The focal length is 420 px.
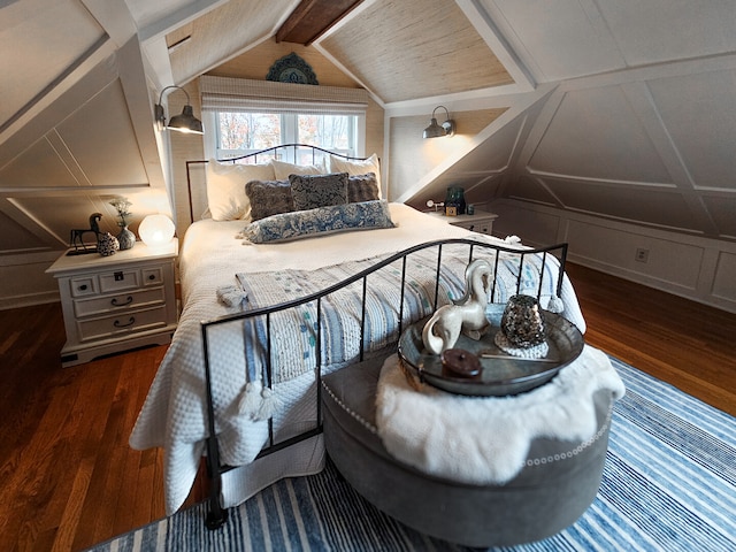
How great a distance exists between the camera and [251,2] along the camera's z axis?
2.15 meters

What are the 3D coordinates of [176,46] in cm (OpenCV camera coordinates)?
(-105, -126, 228)

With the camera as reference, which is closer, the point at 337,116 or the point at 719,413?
the point at 719,413

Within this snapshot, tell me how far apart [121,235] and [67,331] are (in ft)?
2.13

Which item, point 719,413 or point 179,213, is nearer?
point 719,413

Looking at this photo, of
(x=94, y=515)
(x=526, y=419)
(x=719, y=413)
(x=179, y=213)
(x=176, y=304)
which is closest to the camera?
(x=526, y=419)

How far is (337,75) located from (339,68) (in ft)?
0.22

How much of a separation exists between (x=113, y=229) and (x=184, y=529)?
7.43 ft

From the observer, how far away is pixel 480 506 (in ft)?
3.70

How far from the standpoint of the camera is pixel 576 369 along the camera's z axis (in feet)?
4.80

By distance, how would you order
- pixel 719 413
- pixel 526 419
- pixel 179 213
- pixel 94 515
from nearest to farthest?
1. pixel 526 419
2. pixel 94 515
3. pixel 719 413
4. pixel 179 213

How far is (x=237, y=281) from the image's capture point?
5.77ft

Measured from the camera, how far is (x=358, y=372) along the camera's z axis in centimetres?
150

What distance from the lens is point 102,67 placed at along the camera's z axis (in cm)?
174

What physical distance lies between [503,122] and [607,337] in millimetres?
1727

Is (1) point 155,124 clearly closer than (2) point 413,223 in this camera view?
Yes

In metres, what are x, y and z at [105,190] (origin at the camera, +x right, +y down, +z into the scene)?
(-1.59, -0.52, 2.52)

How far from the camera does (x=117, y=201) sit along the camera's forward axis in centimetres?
258

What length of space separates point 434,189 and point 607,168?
58.6 inches

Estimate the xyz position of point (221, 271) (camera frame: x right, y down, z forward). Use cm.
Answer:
(-67, -2, 190)

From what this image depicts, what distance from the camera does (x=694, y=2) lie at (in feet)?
5.76

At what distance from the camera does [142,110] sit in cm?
206

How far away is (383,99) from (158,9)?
9.01 ft
